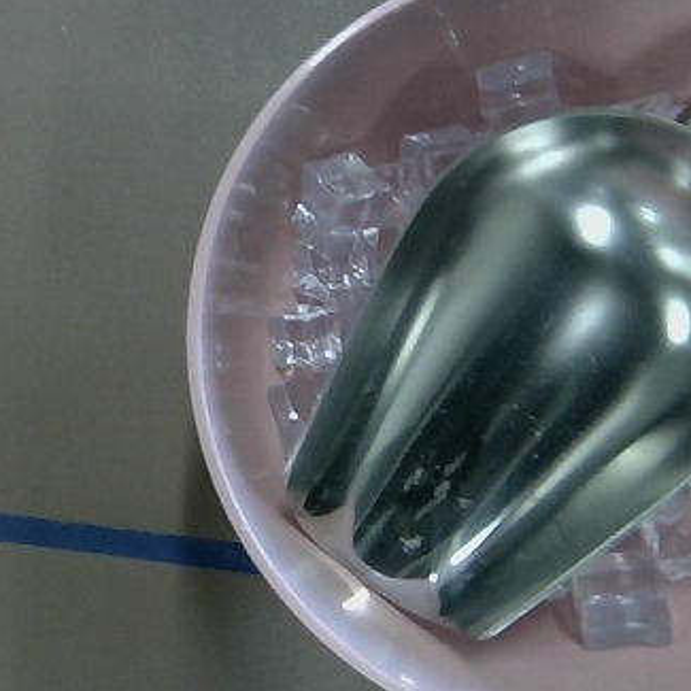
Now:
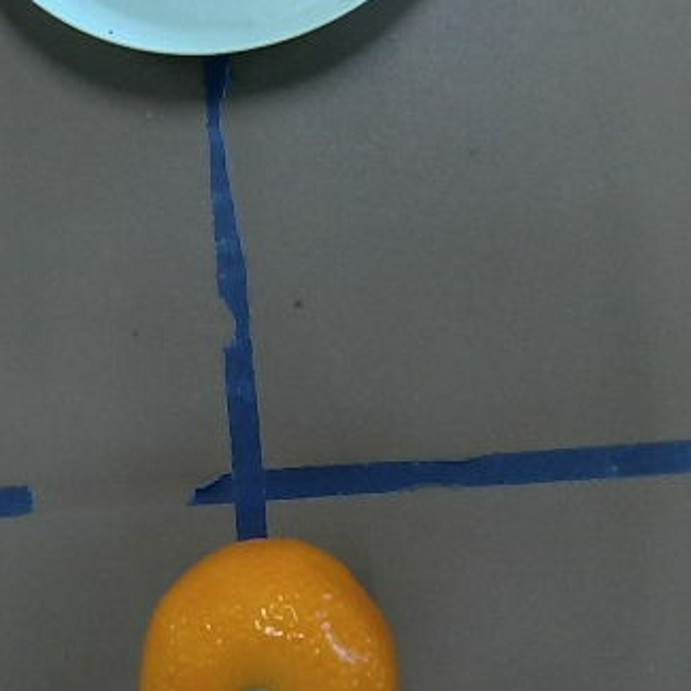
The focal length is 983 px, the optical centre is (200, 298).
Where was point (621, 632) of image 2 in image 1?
out of view
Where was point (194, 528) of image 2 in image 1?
out of view
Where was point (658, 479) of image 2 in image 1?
out of view
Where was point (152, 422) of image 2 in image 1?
out of view
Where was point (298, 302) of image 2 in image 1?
out of view
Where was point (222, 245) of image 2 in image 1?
out of view
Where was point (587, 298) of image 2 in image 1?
out of view
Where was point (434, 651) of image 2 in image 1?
out of view
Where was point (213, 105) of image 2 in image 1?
out of view
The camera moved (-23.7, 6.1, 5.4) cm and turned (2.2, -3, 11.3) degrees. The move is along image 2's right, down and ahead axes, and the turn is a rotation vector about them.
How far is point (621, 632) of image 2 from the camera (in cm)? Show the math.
In image 1: out of view, so can't triangulate
Estimated depth: about 29.6 cm
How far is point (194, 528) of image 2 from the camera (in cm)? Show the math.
In image 1: out of view, so can't triangulate
Estimated depth: about 31.8 cm
